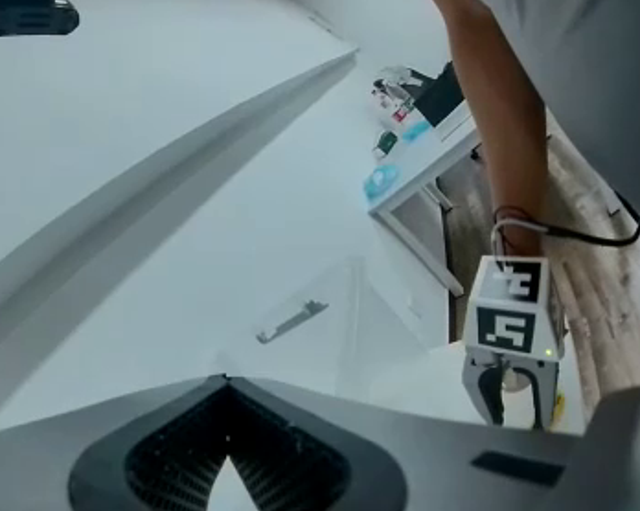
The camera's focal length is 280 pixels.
Depth to the surface at (342, 236), please. Use inches. Leave out the unit.
Answer: 41.2
Is the surface at (45, 199) nearer to the camera than the surface at (341, 57), or the other way round?
Answer: surface at (45, 199)
How far into the scene is the surface at (94, 142), counting from the camera (inches)? Leave out the unit.
Answer: 16.6
From where this photo was taken, how far away is the surface at (92, 21) (inches)? Leave out the unit.
Answer: 21.2
how far away is the surface at (137, 37) from the camera in this shot
Use inches. Leave out the unit.
Answer: 25.0
the depth at the surface at (348, 52) (inches)? Leave out the unit.
Answer: 84.8
